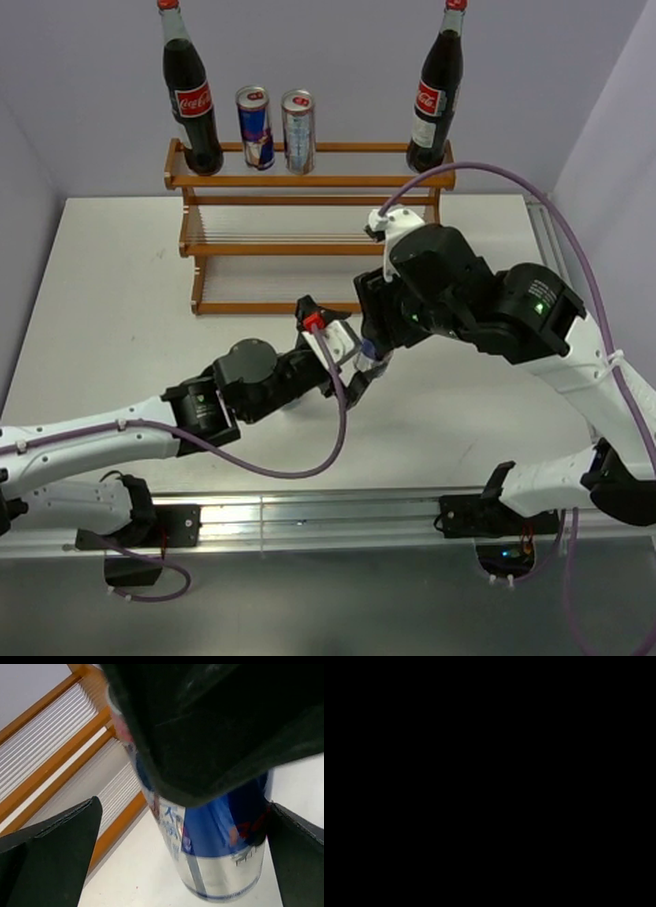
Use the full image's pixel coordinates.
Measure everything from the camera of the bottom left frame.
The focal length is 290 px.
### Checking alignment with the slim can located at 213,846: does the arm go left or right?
Right

